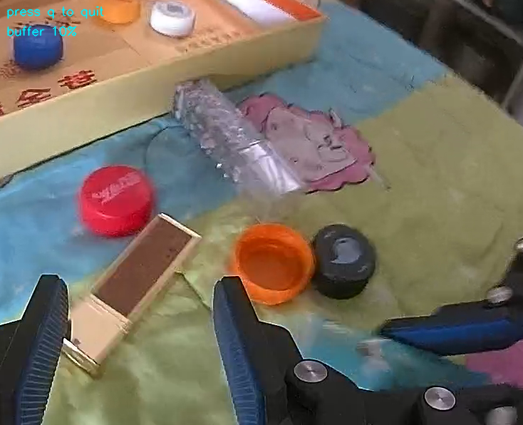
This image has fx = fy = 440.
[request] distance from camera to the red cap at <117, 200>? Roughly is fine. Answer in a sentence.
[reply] The depth of the red cap at <117, 200> is 0.16 metres.
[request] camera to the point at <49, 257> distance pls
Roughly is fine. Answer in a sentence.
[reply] The photo places the point at <49, 257> at a depth of 0.15 metres.
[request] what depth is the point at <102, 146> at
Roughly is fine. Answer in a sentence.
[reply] In camera coordinates, the point at <102, 146> has a depth of 0.19 metres.
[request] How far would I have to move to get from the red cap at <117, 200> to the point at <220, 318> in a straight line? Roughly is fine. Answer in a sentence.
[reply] The segment joining the red cap at <117, 200> and the point at <220, 318> has a length of 0.08 metres.
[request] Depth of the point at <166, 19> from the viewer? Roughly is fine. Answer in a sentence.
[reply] Looking through the camera, the point at <166, 19> is about 0.26 metres away.
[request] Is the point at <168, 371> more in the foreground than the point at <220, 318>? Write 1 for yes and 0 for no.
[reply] 0
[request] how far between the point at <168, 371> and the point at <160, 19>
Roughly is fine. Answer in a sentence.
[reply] Measured point to point, the point at <168, 371> and the point at <160, 19> are 0.22 metres apart.
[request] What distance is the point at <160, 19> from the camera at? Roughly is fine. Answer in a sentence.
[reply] In camera coordinates, the point at <160, 19> has a depth of 0.26 metres.
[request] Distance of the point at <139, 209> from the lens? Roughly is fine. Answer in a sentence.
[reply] The camera is separated from the point at <139, 209> by 0.17 metres.
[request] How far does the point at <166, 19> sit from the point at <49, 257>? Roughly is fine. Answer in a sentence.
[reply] The point at <166, 19> lies at a distance from the point at <49, 257> of about 0.18 metres.
